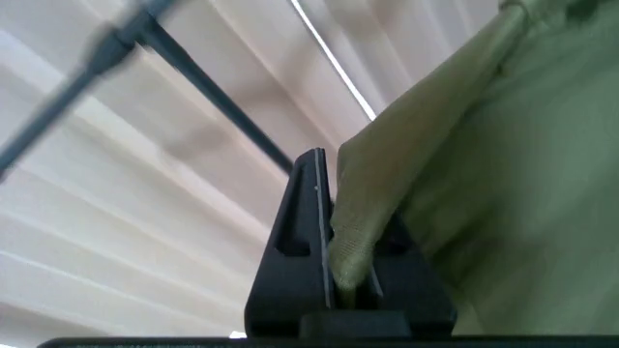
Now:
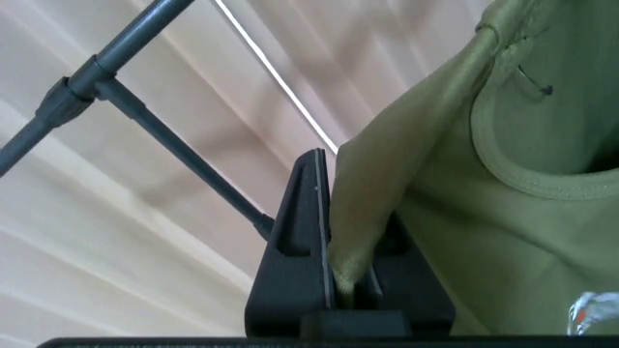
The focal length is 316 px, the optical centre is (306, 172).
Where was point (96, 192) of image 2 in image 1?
[123, 144]
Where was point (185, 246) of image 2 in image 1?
[209, 199]
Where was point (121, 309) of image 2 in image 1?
[147, 256]
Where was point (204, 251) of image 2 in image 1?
[227, 205]
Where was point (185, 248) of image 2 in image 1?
[209, 201]
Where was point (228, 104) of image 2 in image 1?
[257, 56]
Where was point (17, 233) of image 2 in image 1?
[49, 181]
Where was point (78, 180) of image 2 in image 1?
[106, 131]
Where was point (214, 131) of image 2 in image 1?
[241, 84]
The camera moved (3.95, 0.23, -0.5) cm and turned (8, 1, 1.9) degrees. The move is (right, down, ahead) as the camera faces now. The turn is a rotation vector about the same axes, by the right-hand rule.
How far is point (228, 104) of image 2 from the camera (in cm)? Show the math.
Same point in image 1: (257, 56)
Lens distortion: small
Corrected for the turn = (257, 56) rotated by (-8, -1, -1.9) degrees = (250, 105)
Shift in x = 250 - 228 = 22 px
Pixels from centre = 250 - 306 = -56 px
Depth = (focal length × move right - pixels from centre × move ahead) / shift = (316 × 3.95 - (-56) × (-0.5)) / 22 = (1248.2 - 28) / 22 = 1220.2 / 22 = 55.5 cm
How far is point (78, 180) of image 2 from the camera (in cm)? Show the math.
Same point in image 1: (106, 131)
Lens distortion: small
Corrected for the turn = (106, 131) rotated by (-8, -1, -1.9) degrees = (99, 182)
Shift in x = 99 - 78 = 21 px
Pixels from centre = 99 - 306 = -207 px
Depth = (focal length × move right - pixels from centre × move ahead) / shift = (316 × 3.95 - (-207) × (-0.5)) / 21 = (1248.2 - 103.5) / 21 = 1144.7 / 21 = 54.5 cm
